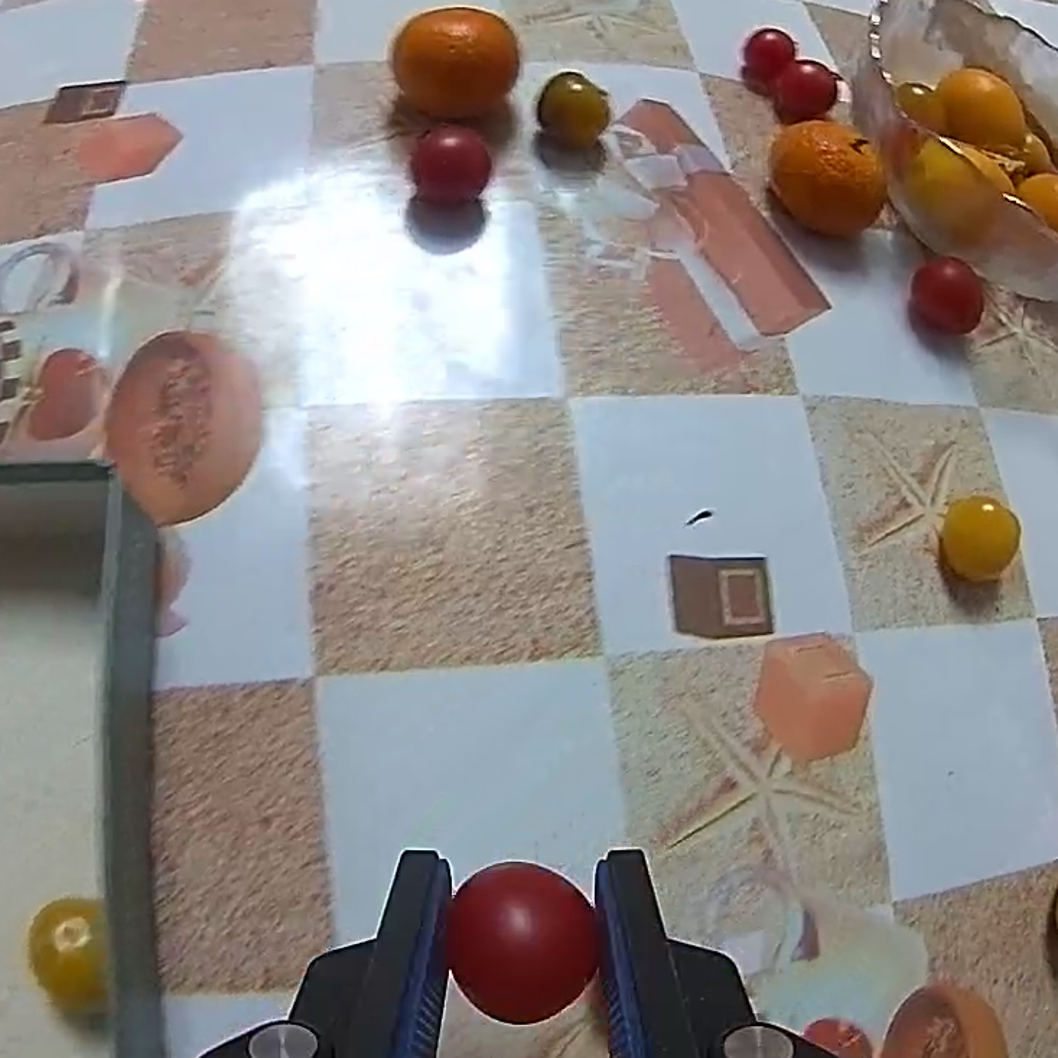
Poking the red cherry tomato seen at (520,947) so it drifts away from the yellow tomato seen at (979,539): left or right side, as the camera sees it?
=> right
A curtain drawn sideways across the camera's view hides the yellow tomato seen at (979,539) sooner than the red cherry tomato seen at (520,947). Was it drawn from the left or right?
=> right
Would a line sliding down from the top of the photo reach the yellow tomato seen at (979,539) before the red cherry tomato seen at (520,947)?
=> yes
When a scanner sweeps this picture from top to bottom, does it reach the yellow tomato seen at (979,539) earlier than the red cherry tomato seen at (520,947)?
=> yes
